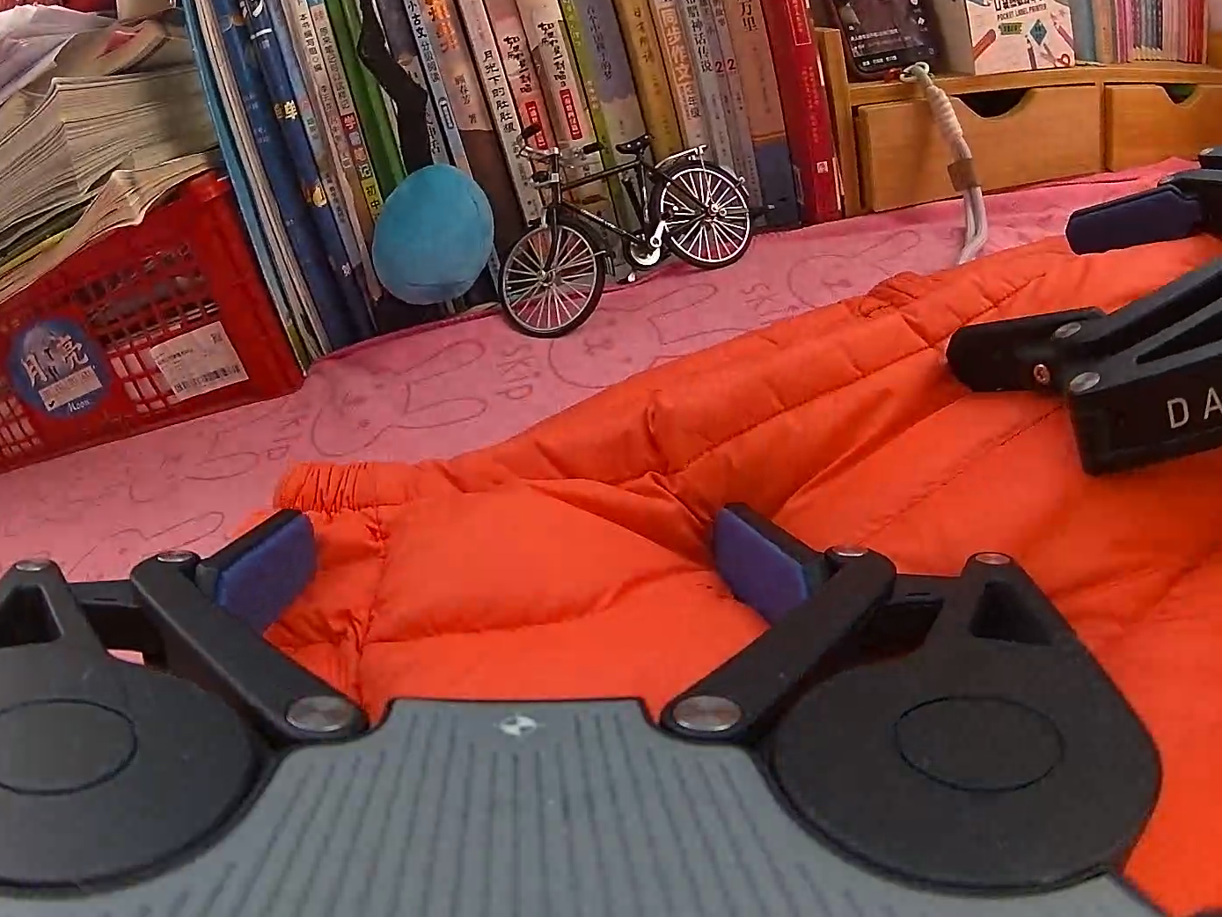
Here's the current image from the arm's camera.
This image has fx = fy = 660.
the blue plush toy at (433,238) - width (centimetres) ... 6.5
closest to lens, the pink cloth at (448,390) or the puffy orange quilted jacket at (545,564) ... puffy orange quilted jacket
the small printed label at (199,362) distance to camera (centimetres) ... 38.4
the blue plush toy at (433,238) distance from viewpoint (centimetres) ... 34.3
